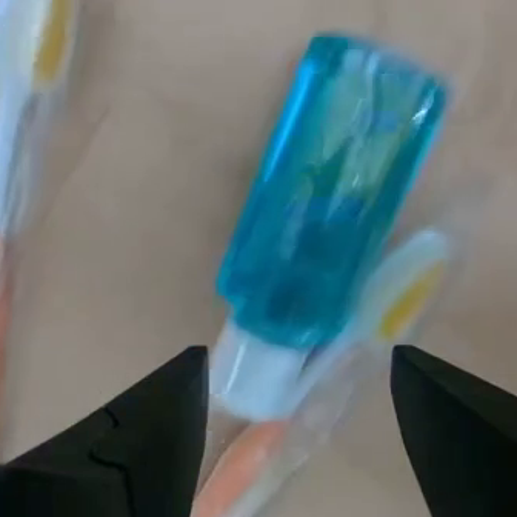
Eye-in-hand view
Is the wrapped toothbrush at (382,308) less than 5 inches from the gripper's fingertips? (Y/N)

Y.

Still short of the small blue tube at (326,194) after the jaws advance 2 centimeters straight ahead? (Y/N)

Y.

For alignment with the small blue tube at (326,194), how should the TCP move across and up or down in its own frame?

Right 0.3 inches, up 1.2 inches.

